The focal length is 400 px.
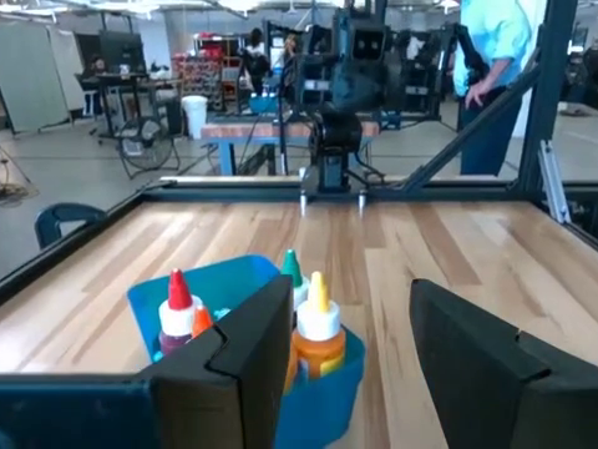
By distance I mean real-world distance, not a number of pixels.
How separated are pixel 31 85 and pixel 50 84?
0.19 metres

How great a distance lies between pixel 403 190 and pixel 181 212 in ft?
1.26

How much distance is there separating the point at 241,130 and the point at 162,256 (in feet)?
2.95

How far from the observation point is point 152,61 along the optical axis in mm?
4067

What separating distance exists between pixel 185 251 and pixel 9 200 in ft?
11.82

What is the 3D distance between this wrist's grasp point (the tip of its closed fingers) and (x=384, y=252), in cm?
41.4

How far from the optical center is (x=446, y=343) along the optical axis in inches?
3.24

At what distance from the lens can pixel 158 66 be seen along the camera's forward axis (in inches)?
160.07

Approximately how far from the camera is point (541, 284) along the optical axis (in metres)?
0.42

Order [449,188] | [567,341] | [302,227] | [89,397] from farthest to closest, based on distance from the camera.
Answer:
[449,188]
[302,227]
[567,341]
[89,397]

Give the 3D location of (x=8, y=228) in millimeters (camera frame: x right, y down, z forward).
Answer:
(-1953, 30, 2809)

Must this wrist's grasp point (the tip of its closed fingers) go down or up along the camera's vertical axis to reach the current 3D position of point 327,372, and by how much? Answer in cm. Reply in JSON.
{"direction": "down", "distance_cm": 7.3}

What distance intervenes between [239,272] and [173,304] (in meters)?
0.14

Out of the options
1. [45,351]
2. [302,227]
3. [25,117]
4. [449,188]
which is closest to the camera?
[45,351]

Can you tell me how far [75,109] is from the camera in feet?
13.61

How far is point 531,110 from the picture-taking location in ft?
2.15

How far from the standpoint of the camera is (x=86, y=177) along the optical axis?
3.45 m

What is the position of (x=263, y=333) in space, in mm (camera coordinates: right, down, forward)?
(-6, 19, 72)

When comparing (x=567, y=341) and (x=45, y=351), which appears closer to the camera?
(x=567, y=341)

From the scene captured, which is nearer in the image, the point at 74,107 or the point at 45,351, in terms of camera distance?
the point at 45,351

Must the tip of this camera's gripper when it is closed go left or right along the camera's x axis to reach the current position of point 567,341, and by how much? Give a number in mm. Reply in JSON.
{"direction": "right", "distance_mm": 216}

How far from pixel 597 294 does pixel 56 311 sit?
56.3cm

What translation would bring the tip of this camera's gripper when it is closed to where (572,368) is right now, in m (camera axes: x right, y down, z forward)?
(0.025, 0.002, -0.050)

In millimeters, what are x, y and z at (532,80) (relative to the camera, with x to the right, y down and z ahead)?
(384, -237, 637)

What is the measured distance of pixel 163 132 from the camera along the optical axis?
3996mm

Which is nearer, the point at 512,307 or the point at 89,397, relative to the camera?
the point at 89,397

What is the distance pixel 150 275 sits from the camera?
1.627 ft
